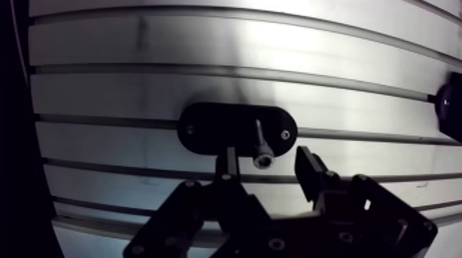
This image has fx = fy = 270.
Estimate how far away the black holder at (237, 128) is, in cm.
23.6
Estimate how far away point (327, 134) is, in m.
0.242
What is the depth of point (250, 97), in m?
0.224
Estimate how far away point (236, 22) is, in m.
0.203
